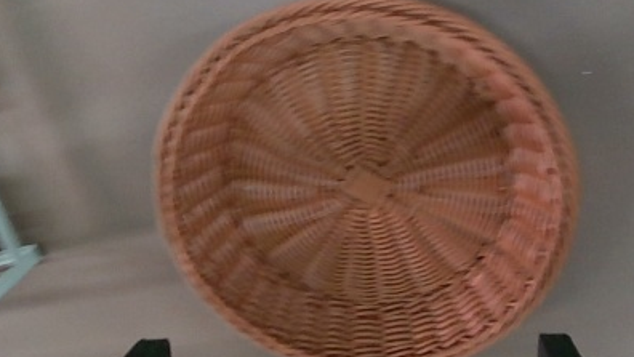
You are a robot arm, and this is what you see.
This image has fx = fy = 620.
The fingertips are 30.9 centimetres off the work surface.
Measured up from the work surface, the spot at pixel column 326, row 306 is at 2.1 centimetres.
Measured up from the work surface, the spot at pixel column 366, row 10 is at 5.6 centimetres.
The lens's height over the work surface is 44.8 centimetres.
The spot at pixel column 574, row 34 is 0.0 centimetres above the work surface.
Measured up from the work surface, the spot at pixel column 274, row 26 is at 5.7 centimetres.
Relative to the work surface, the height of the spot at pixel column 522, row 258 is 3.9 centimetres.
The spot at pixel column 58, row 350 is 0.0 centimetres above the work surface.
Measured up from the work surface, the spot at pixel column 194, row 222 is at 4.2 centimetres.
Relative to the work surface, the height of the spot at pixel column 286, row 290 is 2.0 centimetres.
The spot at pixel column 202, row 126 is 3.8 centimetres above the work surface.
